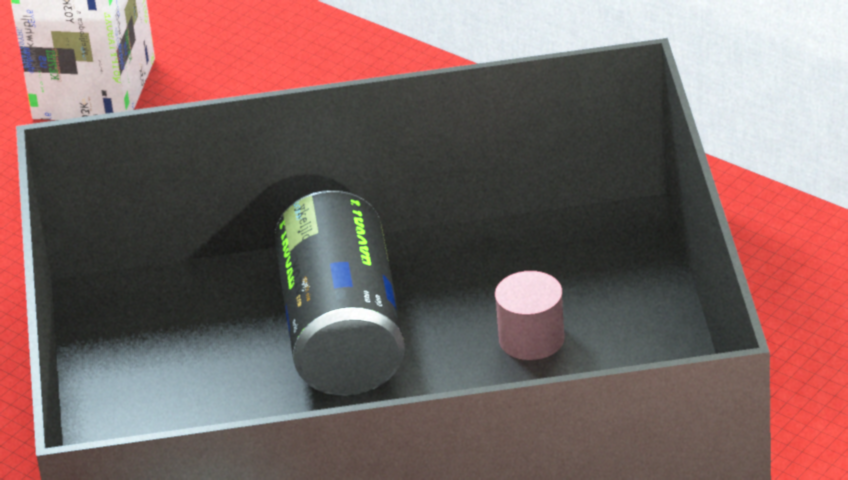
the point at (199, 422) camera distance (centimetres) = 202
the point at (754, 21) depth (from camera) (centimetres) = 261
camera range to the can located at (338, 293) (centimetres) = 200
the cylinder located at (530, 315) distance from lens (centimetres) = 202
the point at (189, 181) camera depth (centimetres) = 210
